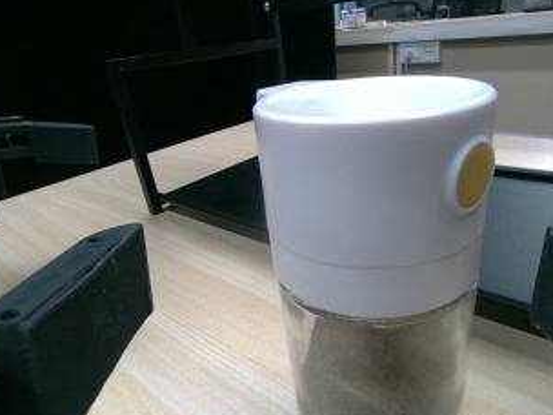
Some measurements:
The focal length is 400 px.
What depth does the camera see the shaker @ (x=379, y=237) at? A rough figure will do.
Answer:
It's 9 centimeters away.
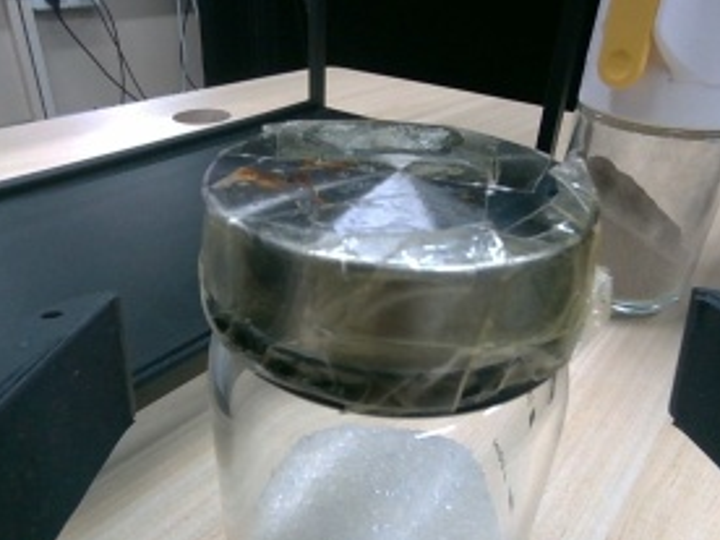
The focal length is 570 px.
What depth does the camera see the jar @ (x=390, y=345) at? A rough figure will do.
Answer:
It's 6 centimeters away.
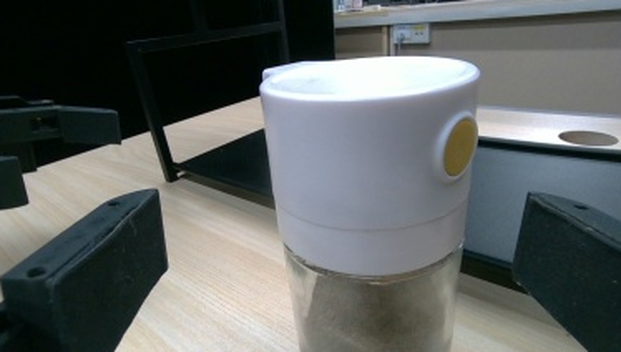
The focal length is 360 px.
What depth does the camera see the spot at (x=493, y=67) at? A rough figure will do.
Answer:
It's 152 centimeters away.
